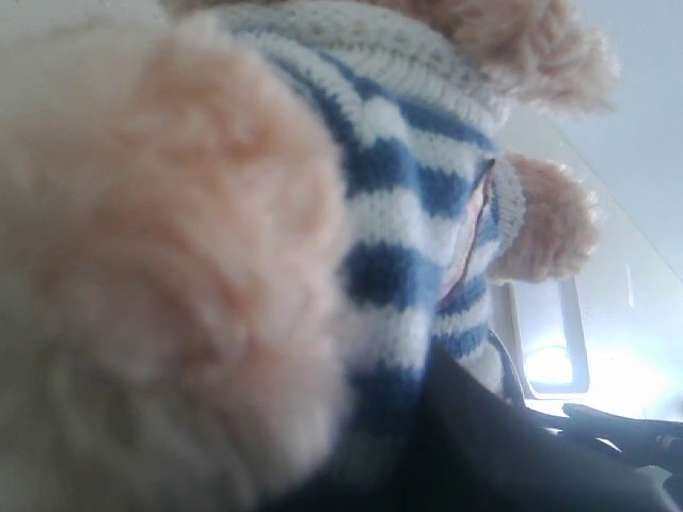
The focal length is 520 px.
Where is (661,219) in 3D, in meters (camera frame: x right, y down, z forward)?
(0.656, -0.026, 1.083)

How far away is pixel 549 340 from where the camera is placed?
582 mm

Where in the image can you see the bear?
(406, 213)

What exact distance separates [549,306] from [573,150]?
1.192 feet

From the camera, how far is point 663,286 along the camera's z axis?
1.193m

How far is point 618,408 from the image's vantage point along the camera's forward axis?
0.727 metres

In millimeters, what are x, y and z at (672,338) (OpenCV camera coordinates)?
(718, 230, 1144)

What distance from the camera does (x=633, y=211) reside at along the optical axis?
105.0 centimetres

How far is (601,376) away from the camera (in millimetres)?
703

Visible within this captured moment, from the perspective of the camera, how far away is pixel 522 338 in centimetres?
52.9

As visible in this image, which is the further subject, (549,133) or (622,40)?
(549,133)

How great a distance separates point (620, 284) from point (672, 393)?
0.307m

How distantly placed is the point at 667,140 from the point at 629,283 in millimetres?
264

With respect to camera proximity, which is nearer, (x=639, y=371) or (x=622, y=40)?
(x=622, y=40)

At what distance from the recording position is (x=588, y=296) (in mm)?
737

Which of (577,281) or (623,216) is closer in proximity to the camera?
(577,281)

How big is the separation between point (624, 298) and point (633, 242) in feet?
0.684

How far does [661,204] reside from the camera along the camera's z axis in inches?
40.38
